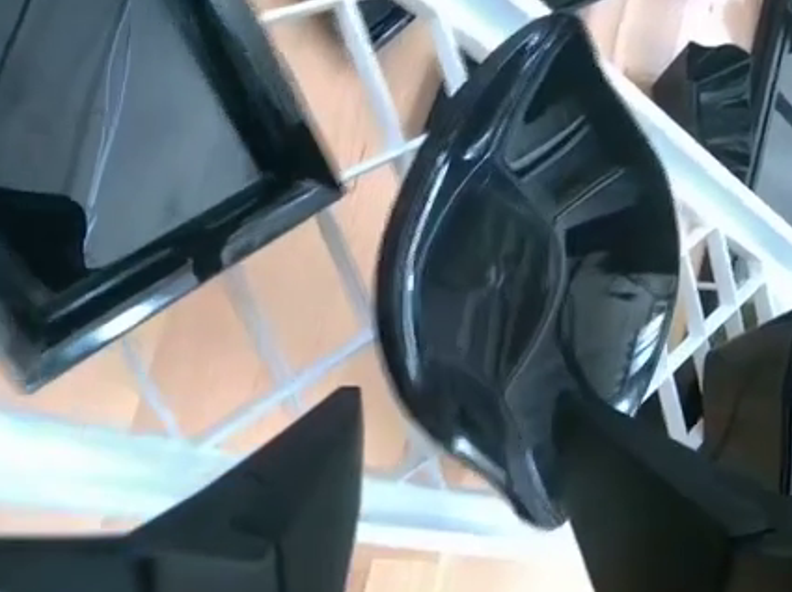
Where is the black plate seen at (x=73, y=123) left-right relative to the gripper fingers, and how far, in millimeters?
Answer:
Left 64 mm.
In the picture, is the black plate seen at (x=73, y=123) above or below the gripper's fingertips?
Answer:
Above.
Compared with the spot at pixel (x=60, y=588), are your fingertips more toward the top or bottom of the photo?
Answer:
Top.
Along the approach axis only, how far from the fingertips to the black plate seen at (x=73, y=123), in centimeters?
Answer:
0.8 cm.
